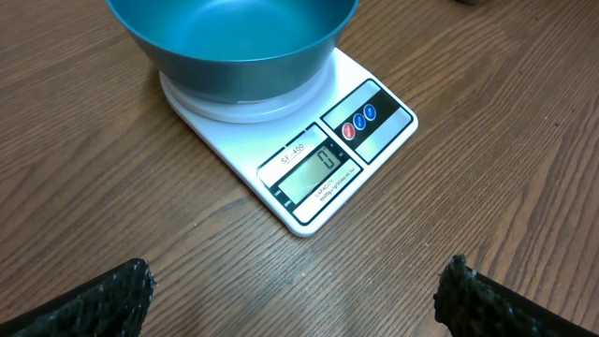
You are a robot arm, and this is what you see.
> Can you estimate how wide the display actually is? (in metres)
0.021 meters
> what is distance of the white scale to the camera
A) 0.603 meters
B) 0.380 meters
C) 0.240 meters
D) 0.955 meters
C
